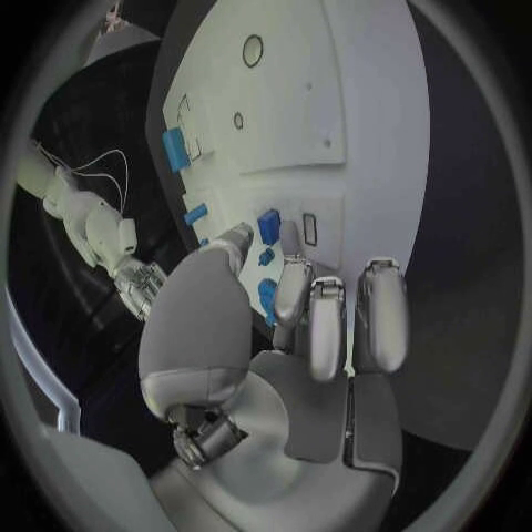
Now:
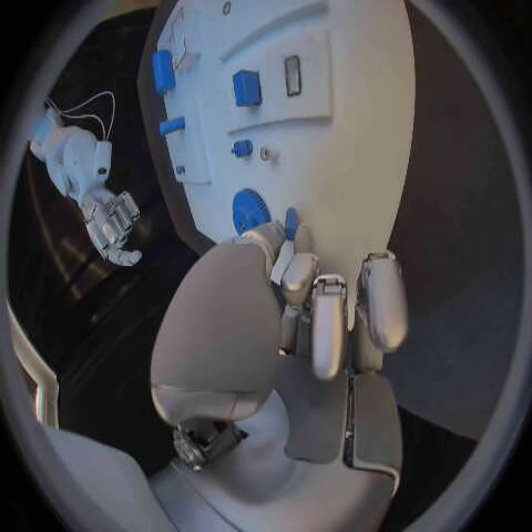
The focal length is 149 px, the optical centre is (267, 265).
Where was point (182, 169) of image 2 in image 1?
[206, 242]
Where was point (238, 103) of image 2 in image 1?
[264, 243]
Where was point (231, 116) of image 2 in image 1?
[253, 228]
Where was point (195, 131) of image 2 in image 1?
[217, 220]
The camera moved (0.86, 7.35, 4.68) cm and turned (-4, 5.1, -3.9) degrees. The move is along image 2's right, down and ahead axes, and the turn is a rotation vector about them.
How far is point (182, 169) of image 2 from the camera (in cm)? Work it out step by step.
In image 1: (206, 242)
Lens distortion: too large to triangulate
Depth ≈ 22.2 cm
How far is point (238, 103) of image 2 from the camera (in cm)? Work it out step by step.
In image 1: (264, 243)
Lens distortion: too large to triangulate
Depth ≈ 8.8 cm
